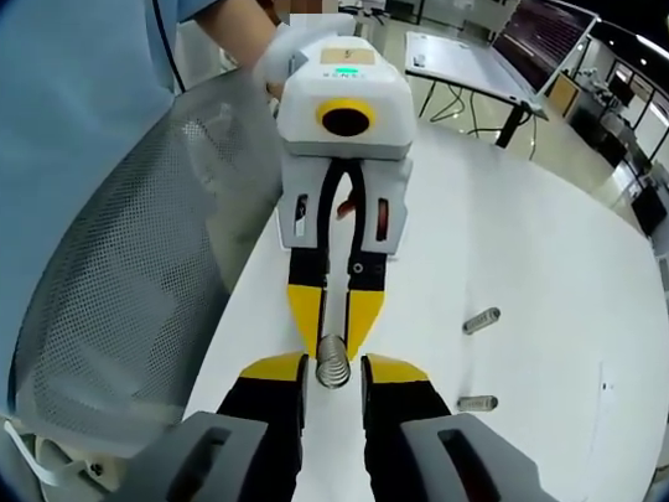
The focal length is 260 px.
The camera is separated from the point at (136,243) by 0.193 m.
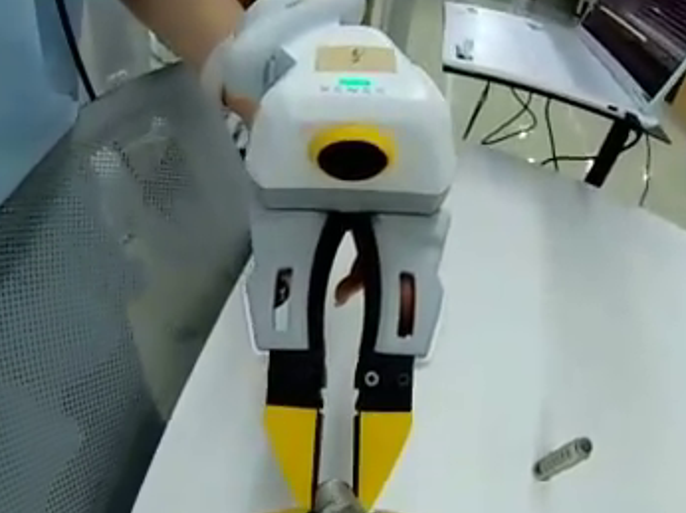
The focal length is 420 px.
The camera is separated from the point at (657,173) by 2.346 m.
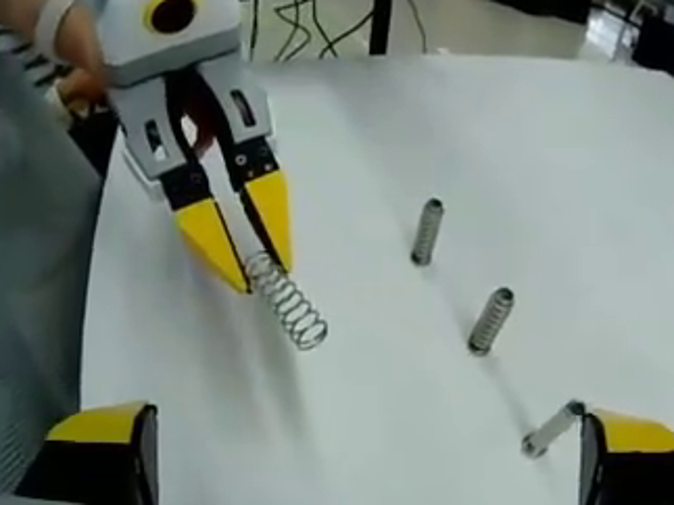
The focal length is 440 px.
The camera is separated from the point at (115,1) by 0.161 m.
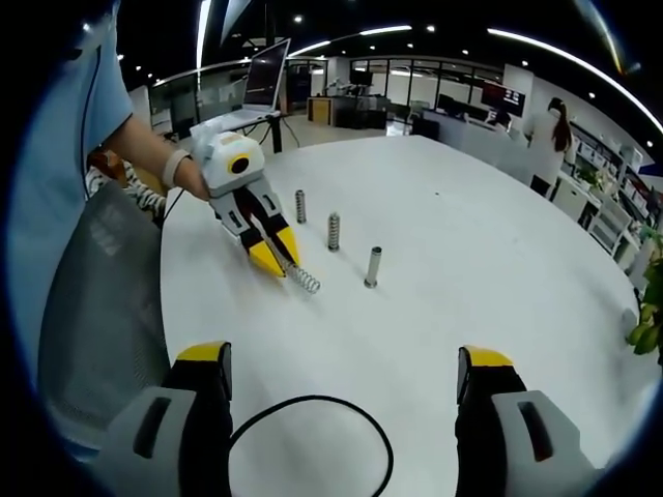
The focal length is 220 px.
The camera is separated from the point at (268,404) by 0.163 m.
